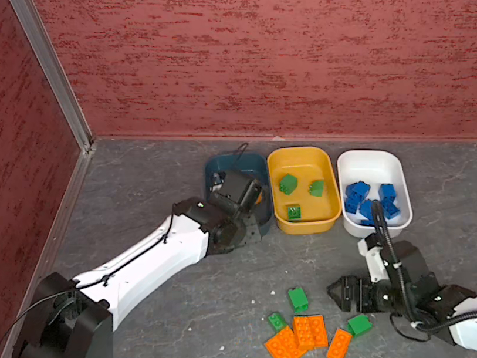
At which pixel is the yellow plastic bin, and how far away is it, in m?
(305, 179), 1.133 m
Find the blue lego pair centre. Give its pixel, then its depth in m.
(355, 193), 1.049 m
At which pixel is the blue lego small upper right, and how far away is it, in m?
(387, 192), 1.089 m
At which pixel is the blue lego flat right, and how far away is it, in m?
(352, 199), 1.066 m
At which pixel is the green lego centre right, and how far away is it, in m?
(299, 300), 0.905 m
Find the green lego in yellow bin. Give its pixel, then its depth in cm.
(288, 183), 111.7 cm
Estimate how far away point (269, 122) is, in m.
1.22
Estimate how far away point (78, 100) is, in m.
1.18
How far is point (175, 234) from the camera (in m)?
0.57
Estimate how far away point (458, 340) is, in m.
0.61
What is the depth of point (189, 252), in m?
0.58
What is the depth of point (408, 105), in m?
1.17
